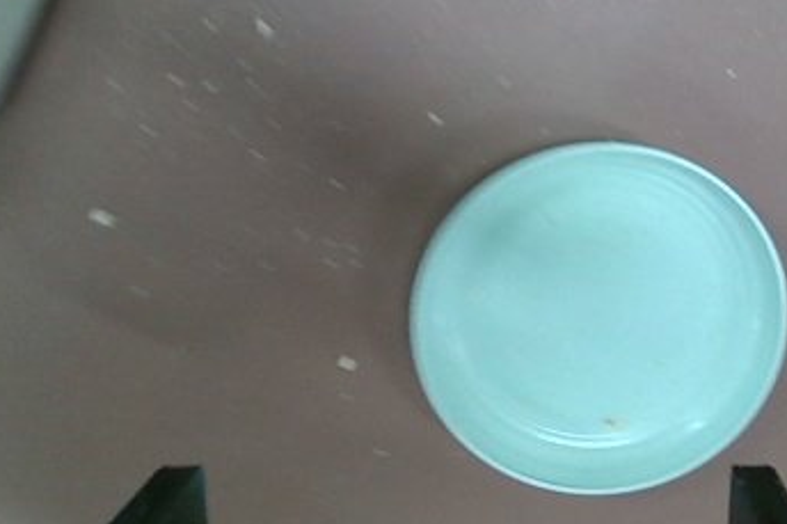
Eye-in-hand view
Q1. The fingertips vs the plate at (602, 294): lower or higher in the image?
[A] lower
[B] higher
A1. [A] lower

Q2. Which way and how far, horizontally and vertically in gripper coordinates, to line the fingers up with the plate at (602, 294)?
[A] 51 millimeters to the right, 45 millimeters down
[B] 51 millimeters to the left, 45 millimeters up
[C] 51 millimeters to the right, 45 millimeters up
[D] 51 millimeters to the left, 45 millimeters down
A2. [A] 51 millimeters to the right, 45 millimeters down

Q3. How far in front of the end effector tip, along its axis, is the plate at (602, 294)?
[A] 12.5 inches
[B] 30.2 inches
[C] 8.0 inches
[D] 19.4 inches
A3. [A] 12.5 inches

